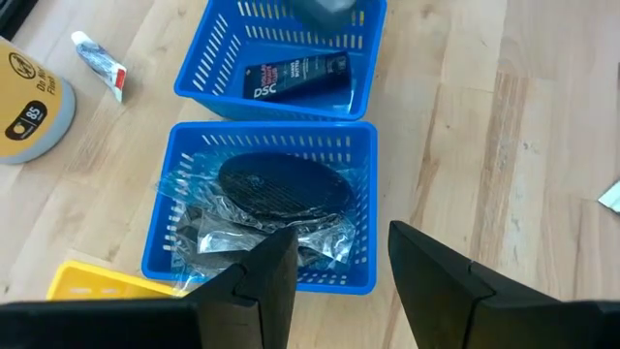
Query: Exercise: find the lateral displacement from the fingertips to the blue basket at (250, 34).
Result: 73 millimetres to the left
Query: Along the tool's pointing axis, how far past the tip is the blue basket at (250, 34)?
Result: about 245 millimetres
